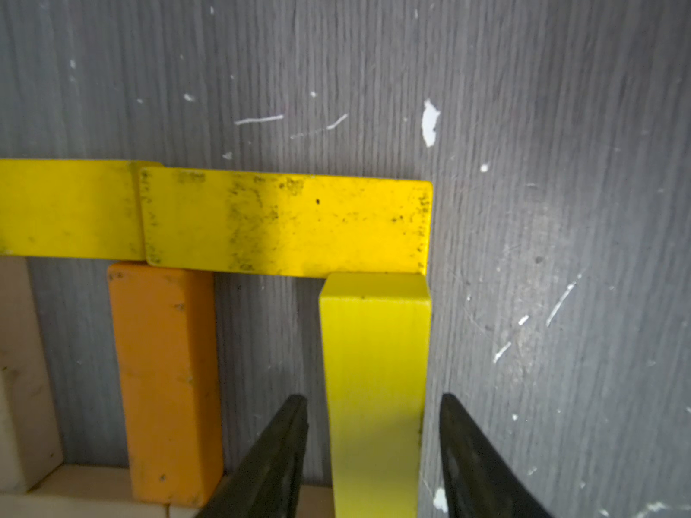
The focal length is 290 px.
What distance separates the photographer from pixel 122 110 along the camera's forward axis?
10.3cm

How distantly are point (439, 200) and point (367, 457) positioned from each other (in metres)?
0.08

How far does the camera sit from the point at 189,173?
89mm

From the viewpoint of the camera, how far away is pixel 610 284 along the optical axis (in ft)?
0.30

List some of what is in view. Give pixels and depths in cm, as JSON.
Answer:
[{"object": "yellow block", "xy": [375, 350], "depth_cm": 7.7}]

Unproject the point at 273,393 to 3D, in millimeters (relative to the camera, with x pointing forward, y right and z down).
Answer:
(117, -28, 49)

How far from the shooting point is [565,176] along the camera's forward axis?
87mm

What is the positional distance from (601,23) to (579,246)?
0.206 feet

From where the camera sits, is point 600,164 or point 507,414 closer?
point 600,164

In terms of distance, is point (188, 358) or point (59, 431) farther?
point (59, 431)

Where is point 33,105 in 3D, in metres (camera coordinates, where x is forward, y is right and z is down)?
(0.107, -0.108, -0.050)

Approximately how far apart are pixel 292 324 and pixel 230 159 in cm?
5.9

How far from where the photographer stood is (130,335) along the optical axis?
103 millimetres

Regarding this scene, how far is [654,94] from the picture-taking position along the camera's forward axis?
0.260 feet

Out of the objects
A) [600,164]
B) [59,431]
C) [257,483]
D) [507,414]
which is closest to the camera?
[257,483]

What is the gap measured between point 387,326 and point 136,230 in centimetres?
8.2

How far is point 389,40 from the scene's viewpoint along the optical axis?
0.285 feet

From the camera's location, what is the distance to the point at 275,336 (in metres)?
0.11
